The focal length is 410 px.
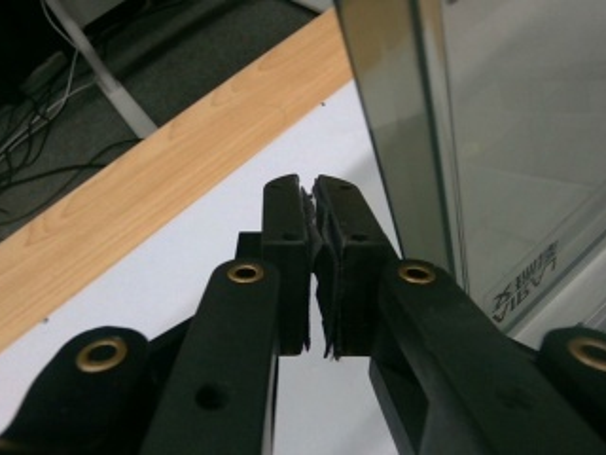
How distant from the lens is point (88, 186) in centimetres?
28.5

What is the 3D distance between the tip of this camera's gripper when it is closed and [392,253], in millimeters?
31

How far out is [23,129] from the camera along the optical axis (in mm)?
1453

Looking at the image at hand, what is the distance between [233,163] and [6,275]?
0.17 metres

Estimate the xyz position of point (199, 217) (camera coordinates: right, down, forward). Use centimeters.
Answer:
(-5.8, -0.6, 22.7)

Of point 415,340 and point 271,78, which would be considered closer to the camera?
point 415,340

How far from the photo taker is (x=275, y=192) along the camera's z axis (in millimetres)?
111

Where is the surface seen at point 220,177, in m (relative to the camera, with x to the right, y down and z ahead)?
(-0.055, -0.033, 0.267)

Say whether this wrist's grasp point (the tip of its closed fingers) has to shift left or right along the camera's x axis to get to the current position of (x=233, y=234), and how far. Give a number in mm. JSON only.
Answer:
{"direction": "left", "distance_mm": 41}

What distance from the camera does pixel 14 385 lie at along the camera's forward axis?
0.19 m

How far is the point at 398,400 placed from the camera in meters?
0.07

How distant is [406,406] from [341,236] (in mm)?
34

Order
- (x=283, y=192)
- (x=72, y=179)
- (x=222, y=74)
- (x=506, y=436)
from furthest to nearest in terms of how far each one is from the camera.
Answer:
1. (x=222, y=74)
2. (x=72, y=179)
3. (x=283, y=192)
4. (x=506, y=436)

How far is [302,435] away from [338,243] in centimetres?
10.7

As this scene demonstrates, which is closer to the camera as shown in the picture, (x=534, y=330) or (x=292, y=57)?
(x=534, y=330)

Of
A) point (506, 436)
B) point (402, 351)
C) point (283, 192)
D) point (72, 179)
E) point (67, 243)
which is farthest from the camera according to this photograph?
point (72, 179)

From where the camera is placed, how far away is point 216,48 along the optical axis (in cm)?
148.9

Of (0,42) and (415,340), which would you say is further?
(0,42)

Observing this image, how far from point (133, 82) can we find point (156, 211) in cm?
142.3

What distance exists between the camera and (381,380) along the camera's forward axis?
79 mm

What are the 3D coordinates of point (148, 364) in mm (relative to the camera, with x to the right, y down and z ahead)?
(-23, 21, 60)

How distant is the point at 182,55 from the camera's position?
150.5cm

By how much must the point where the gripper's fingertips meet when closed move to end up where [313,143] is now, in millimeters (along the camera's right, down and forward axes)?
(2, -56, 128)

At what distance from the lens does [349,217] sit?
0.10 metres

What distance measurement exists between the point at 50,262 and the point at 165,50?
4.988ft

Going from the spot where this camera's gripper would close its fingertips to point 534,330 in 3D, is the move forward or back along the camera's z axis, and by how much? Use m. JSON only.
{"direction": "forward", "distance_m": 0.052}

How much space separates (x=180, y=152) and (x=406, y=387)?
0.25 m
